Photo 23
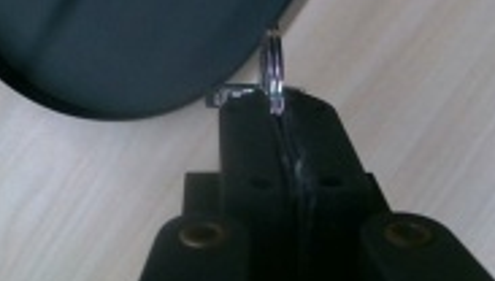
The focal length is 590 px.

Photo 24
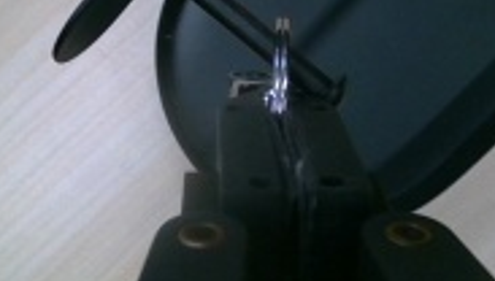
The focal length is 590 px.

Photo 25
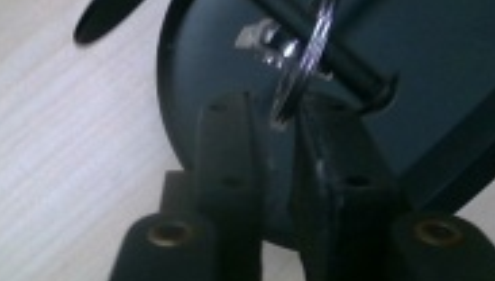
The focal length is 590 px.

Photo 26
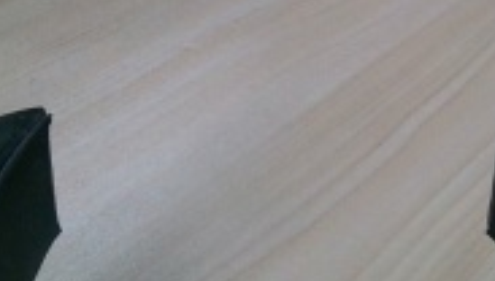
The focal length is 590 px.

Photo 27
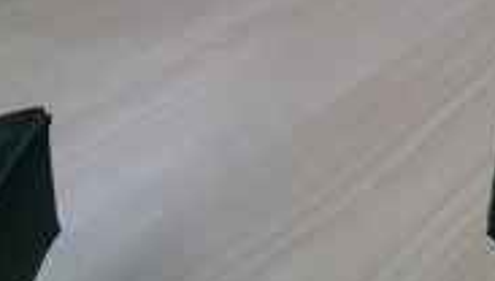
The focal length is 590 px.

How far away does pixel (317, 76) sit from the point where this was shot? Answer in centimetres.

19.2

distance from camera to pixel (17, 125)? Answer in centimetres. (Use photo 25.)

27.0

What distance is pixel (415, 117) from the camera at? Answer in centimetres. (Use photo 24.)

28.4

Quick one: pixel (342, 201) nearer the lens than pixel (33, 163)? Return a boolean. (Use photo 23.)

true

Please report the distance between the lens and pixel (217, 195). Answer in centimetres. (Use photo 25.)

8.2

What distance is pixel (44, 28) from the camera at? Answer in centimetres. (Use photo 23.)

26.7

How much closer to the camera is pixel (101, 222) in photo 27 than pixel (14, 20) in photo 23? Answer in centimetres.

11.5

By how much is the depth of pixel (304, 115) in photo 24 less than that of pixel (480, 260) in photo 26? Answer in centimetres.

6.7

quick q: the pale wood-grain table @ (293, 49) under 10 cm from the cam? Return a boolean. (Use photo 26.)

false

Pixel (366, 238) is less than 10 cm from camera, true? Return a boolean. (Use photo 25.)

true

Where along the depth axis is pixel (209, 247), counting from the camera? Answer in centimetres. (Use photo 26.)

15.8

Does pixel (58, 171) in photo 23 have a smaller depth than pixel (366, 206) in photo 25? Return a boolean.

false

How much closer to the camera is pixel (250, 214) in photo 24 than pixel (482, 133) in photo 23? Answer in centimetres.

20.3

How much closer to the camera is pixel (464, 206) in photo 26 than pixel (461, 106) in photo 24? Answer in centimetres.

9.7

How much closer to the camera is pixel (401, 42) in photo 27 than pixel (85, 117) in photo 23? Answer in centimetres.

5.4

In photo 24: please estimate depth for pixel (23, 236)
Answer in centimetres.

29.2

